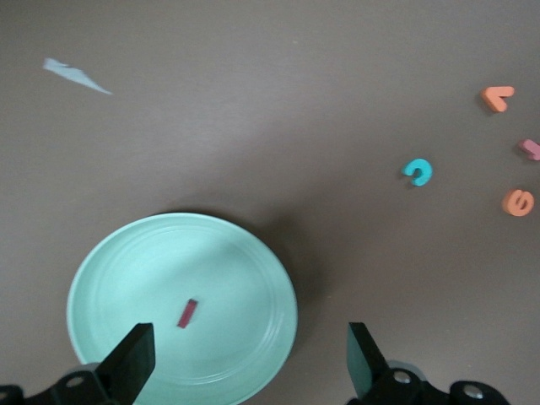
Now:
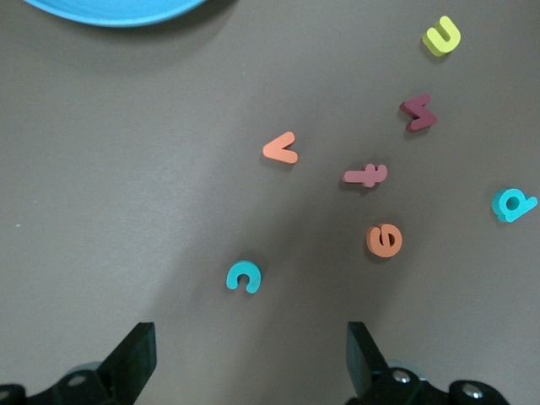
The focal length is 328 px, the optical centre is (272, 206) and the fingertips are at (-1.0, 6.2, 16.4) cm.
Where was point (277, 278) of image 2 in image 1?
[440, 185]
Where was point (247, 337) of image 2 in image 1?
[392, 215]
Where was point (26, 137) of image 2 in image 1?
out of view
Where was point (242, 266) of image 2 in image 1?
[421, 163]
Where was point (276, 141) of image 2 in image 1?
[499, 88]
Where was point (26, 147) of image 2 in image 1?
out of view
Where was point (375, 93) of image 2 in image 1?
out of view
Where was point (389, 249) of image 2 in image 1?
[518, 210]
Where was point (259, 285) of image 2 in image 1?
[425, 183]
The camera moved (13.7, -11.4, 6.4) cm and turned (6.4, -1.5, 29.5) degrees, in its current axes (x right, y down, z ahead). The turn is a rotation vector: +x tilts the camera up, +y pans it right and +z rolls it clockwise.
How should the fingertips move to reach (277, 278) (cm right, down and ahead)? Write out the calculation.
Same point in image 1: (440, 185)
Lens distortion: small
With the camera's turn undone = (440, 185) rotated by (-6.4, 1.5, -29.5) degrees = (425, 138)
Parallax in x = 425 - 277 = 148 px
Pixels from centre = 425 - 272 = 153 px
Depth = (focal length * move right - pixels from centre * move ahead) / parallax = (328 * 13.7 - 153 * 6.4) / 148 = (4493.6 - 979.2) / 148 = 3514.4 / 148 = 23.7 cm
Right of the camera = (x - centre x) * depth / focal length = (277 - 272) * 23.7 / 328 = 0.4 cm
Down from the camera = (y - centre y) * depth / focal length = (278 - 206) * 23.7 / 328 = 5.2 cm
From the fingertips = (right, down, depth) - fingertips = (0.4, 5.2, 23.7) - (-1.0, 6.2, 16.4) = (1.4, -1.0, 7.3) cm
If I closed now, would that point be between the fingertips? no
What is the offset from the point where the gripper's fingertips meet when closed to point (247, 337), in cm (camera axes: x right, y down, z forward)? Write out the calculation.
Same point in image 1: (392, 215)
Lens distortion: small
With the camera's turn undone = (392, 215) rotated by (-6.4, 1.5, -29.5) degrees = (399, 187)
Parallax in x = 399 - 247 = 152 px
Pixels from centre = 399 - 272 = 127 px
Depth = (focal length * move right - pixels from centre * move ahead) / parallax = (328 * 13.7 - 127 * 6.4) / 152 = (4493.6 - 812.8) / 152 = 3680.8 / 152 = 24.2 cm
Right of the camera = (x - centre x) * depth / focal length = (247 - 272) * 24.2 / 328 = -1.8 cm
Down from the camera = (y - centre y) * depth / focal length = (337 - 206) * 24.2 / 328 = 9.7 cm
From the fingertips = (right, down, depth) - fingertips = (-1.8, 9.7, 24.2) - (-1.0, 6.2, 16.4) = (-0.8, 3.5, 7.8) cm
If I closed now, would that point be between the fingertips? no
